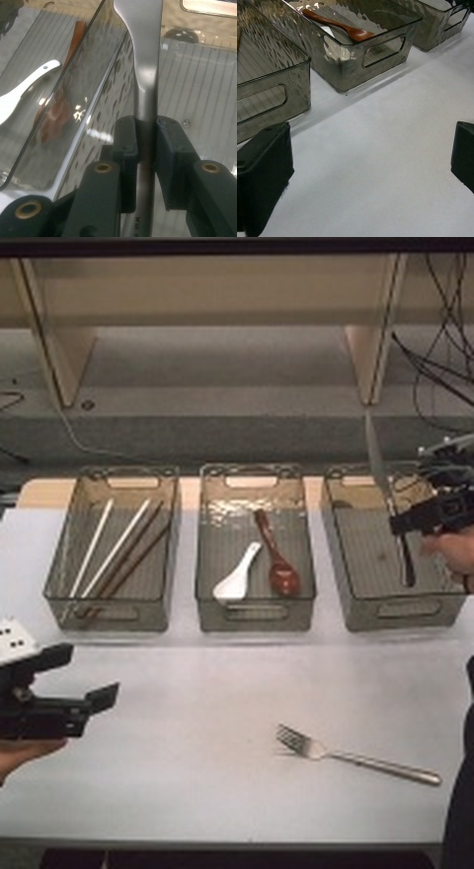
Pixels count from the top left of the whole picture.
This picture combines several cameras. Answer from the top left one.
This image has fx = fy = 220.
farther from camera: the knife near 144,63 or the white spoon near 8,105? the white spoon
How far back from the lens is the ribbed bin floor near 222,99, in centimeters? 23.8 centimeters
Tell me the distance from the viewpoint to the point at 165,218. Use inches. 8.2 inches
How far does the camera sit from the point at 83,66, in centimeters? 22.7 centimeters
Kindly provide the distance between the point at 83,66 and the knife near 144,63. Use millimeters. 154 millimeters
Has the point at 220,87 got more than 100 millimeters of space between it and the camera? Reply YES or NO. YES
